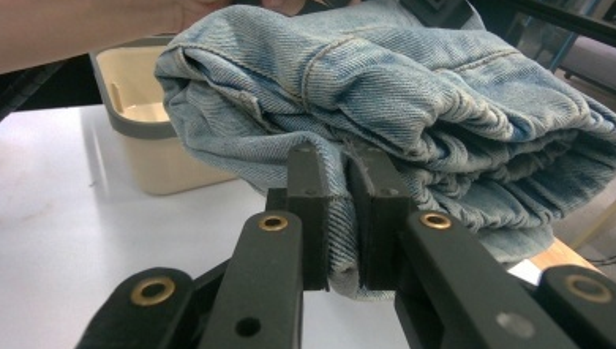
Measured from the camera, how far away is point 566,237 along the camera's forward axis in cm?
147.2

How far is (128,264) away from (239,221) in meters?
0.100

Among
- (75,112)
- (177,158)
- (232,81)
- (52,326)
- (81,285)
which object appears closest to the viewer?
(232,81)

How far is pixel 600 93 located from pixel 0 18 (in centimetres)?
406.5

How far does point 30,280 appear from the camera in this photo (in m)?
0.255

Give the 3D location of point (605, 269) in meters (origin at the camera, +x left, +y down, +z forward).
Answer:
(-1.183, 0.377, 1.347)

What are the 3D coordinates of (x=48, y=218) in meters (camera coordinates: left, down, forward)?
(0.227, 0.039, 0.298)

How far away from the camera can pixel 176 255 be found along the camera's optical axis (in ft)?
0.960

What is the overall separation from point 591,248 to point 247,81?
1843mm

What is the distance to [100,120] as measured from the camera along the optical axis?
41.2 centimetres

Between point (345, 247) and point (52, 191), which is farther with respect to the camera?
point (52, 191)

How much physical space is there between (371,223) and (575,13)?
121.7 centimetres

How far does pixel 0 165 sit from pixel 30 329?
19.4 cm

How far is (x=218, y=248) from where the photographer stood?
0.306 meters

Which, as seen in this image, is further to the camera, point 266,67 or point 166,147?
point 166,147

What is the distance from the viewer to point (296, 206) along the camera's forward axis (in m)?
0.079

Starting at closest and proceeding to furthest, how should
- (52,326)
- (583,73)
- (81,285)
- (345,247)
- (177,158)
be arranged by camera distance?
1. (345,247)
2. (52,326)
3. (81,285)
4. (177,158)
5. (583,73)

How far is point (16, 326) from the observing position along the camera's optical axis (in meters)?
0.231

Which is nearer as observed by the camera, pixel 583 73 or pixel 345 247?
pixel 345 247

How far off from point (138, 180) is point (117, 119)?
0.071m

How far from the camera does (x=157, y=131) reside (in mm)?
281

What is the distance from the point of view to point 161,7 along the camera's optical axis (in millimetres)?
210

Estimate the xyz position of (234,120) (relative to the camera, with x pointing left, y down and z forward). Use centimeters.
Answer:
(2.6, -1.9, 12.0)
